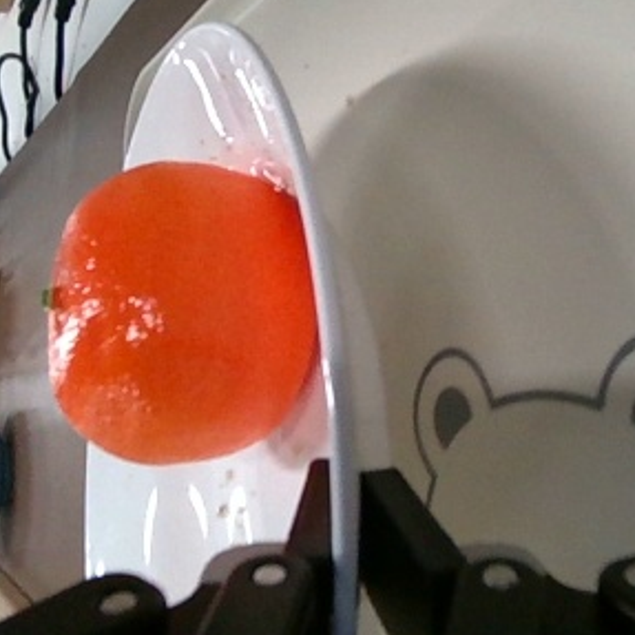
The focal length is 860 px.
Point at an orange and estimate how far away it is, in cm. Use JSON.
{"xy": [184, 330], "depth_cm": 19.1}
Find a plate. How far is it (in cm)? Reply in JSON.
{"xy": [213, 109], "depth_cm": 23.5}
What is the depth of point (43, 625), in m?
0.106
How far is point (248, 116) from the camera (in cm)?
21.9
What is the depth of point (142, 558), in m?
0.279
